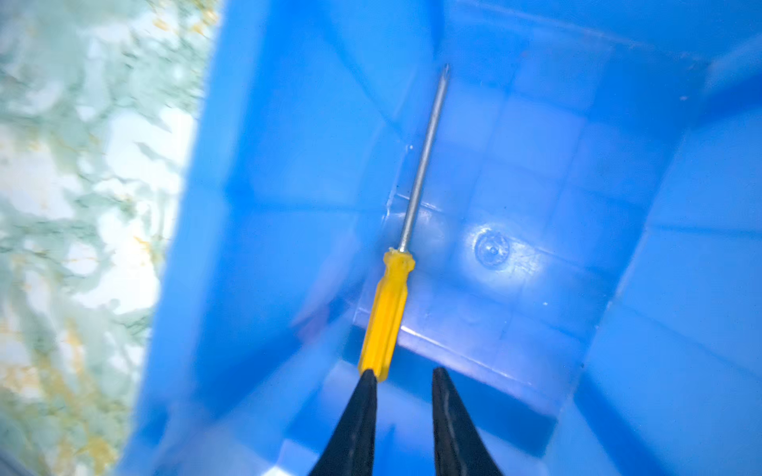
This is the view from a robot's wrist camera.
| camera-to-screwdriver at x=387, y=313 distance | 14.4 centimeters |
| TCP line-up move for the bin at x=256, y=164 | left: 2.9 centimeters and up: 7.4 centimeters |
| the screwdriver at x=387, y=313 offset left or right of the fingertips | left: 0.3 centimeters |
| camera-to-bin at x=256, y=164 distance | 5.7 centimeters |
